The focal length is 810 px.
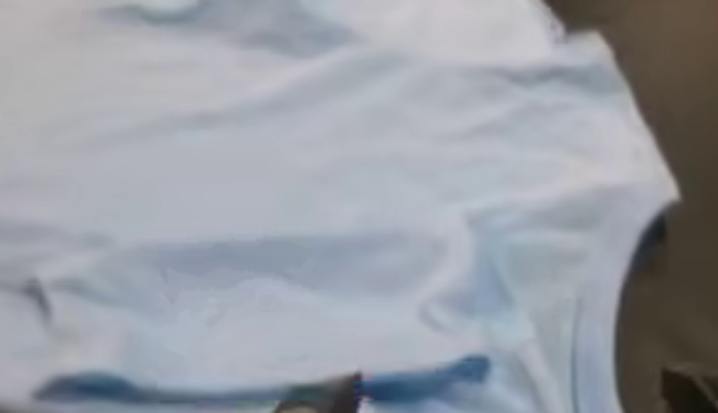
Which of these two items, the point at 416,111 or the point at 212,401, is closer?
the point at 212,401

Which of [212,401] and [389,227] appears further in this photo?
[389,227]

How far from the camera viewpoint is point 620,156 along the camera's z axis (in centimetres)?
39.6

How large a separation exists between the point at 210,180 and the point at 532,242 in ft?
0.509

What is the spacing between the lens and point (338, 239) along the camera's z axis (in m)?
0.358

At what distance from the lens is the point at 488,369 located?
29.3cm

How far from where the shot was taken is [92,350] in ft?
1.057

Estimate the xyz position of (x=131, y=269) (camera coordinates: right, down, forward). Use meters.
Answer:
(-0.093, 0.026, 0.354)

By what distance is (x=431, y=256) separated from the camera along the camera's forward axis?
0.347 metres

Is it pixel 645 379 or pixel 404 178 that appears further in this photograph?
pixel 404 178

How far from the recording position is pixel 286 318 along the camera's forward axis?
333mm

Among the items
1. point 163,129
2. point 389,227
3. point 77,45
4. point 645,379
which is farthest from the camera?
point 77,45

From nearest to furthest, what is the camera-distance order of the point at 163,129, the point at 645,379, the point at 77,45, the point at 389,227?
the point at 645,379
the point at 389,227
the point at 163,129
the point at 77,45

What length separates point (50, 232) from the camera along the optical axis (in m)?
0.373

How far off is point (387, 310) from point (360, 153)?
0.105 m

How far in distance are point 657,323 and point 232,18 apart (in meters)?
0.310

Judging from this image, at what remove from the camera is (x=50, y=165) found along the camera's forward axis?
0.411 meters

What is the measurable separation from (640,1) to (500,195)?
0.223 meters

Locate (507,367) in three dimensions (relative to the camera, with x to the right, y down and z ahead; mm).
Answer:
(55, 59, 296)

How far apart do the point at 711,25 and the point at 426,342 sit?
0.319 metres

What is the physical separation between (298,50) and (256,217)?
0.463 ft

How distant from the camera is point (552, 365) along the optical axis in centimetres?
30.4

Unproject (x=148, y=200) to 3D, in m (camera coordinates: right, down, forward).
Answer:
(-0.094, -0.003, 0.389)
